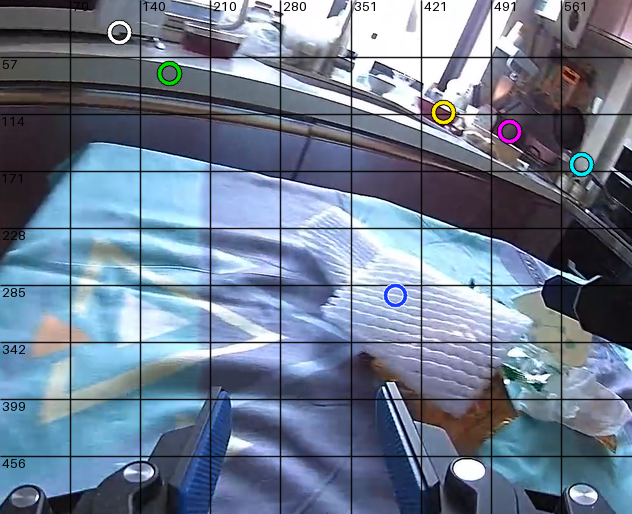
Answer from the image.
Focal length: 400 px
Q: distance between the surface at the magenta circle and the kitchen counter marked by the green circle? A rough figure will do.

184 centimeters

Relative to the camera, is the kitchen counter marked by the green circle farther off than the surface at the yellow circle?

no

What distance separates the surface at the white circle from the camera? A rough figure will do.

56 centimeters

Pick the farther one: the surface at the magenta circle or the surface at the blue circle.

the surface at the magenta circle

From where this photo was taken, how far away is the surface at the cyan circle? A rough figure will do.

178 centimeters

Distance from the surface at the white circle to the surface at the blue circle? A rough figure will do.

66 centimeters

